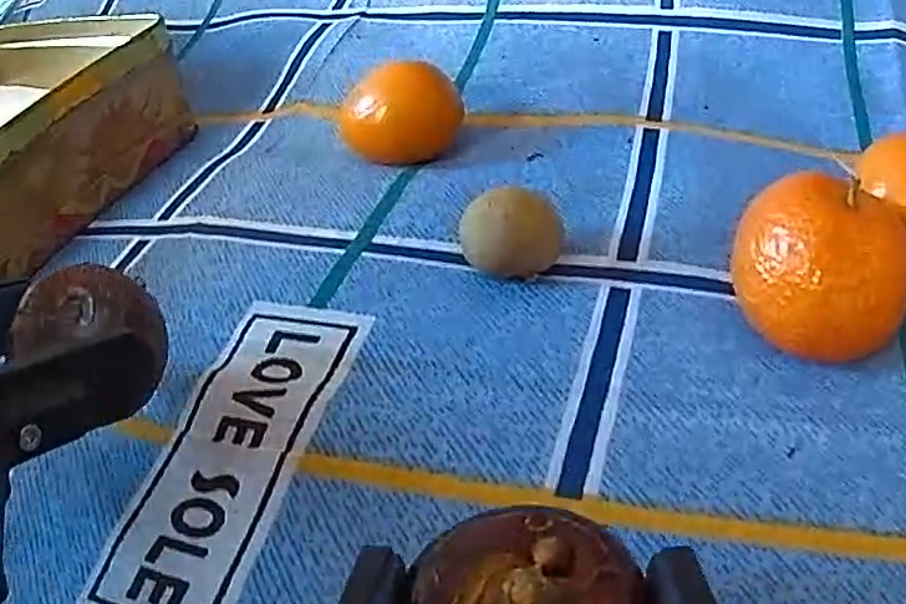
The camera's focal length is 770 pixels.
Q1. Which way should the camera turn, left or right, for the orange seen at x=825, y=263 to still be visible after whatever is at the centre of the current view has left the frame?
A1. right

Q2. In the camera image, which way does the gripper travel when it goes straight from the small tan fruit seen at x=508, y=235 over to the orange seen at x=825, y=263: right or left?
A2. right

